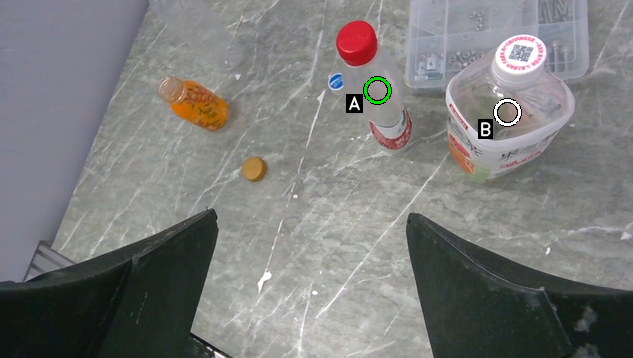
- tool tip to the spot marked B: 18.2 centimetres
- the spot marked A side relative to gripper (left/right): right
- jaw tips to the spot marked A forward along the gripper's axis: 17.2 centimetres
